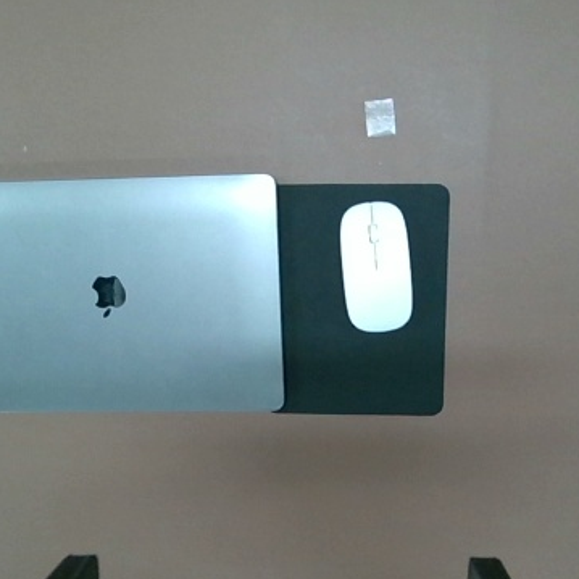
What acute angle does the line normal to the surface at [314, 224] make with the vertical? 1°.
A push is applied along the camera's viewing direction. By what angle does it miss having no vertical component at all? 81°.
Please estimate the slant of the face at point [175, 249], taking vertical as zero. 89°.
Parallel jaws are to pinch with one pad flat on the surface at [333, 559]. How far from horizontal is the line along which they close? 90°.
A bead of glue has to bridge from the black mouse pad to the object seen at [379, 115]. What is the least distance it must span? 4.0 centimeters.
